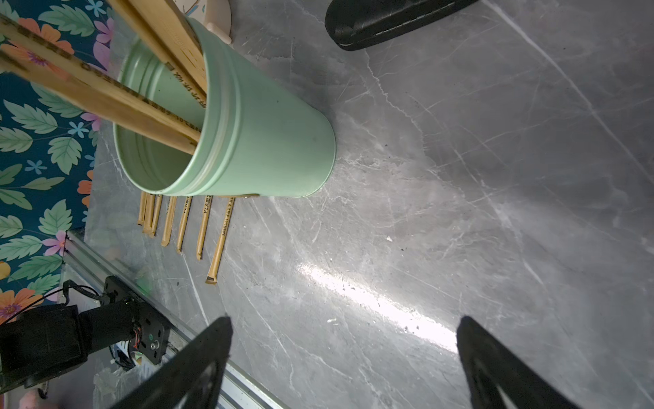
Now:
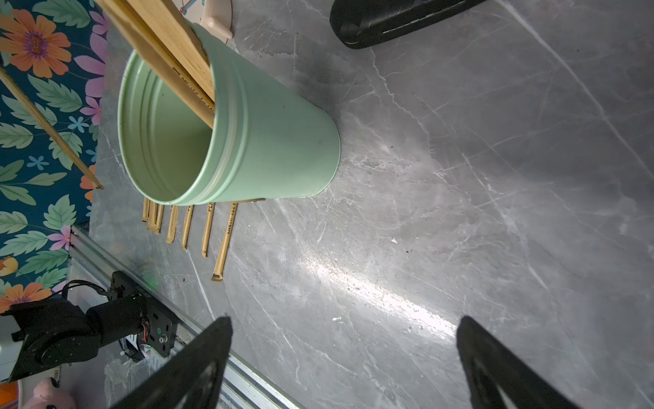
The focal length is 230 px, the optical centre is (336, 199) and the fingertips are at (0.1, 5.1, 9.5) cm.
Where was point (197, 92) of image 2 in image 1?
[191, 87]
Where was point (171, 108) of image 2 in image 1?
[166, 104]
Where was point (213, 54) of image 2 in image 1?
[206, 44]
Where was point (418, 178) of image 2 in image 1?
[412, 176]
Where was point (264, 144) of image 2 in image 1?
[259, 137]
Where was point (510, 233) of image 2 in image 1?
[504, 229]
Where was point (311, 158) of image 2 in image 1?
[306, 156]
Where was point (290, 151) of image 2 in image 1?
[284, 145]
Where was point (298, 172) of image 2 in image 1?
[294, 170]
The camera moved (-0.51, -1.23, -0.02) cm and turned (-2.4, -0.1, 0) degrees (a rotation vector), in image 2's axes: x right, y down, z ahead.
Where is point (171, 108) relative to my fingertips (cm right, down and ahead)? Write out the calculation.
Match in image 1: (166, 104)
Lens distortion: small
With the camera's turn undone = (166, 104) rotated by (2.4, 0.1, 0) degrees = (163, 93)
Shift in y = 93 - 108 = -15 px
Pixels from centre = 93 - 199 = -106 px
Depth = (focal length · move down - pixels from centre · move ahead) / shift = (230 · (-1.23) - (-106) · (-0.02)) / (-15) = (-282.9 - 2.12) / (-15) = -285.02 / (-15) = 19.0 cm
Right of the camera ≈ -13.8 cm
Down from the camera ≈ -7.0 cm
From the fingertips = (right, down, depth) - fingertips = (-13.8, -7.0, 19.0) - (0.1, 5.1, 9.5) = (-13.9, -12.1, 9.5) cm
Is that point where the fingertips would close? no
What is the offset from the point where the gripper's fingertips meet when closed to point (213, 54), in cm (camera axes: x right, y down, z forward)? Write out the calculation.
Match in image 1: (206, 44)
Lens distortion: small
With the camera's turn undone = (206, 44) rotated by (2.4, 0.1, 0) degrees = (203, 30)
Shift in y = 30 - 54 = -24 px
Pixels from centre = 30 - 199 = -169 px
Depth = (focal length · move down - pixels from centre · move ahead) / shift = (230 · (-1.23) - (-169) · (-0.02)) / (-24) = (-282.9 - 3.38) / (-24) = -286.28 / (-24) = 11.9 cm
Right of the camera ≈ -6.5 cm
Down from the camera ≈ -7.0 cm
From the fingertips = (right, down, depth) - fingertips = (-6.5, -7.0, 11.9) - (0.1, 5.1, 9.5) = (-6.6, -12.1, 2.4) cm
Is that point where the fingertips would close? no
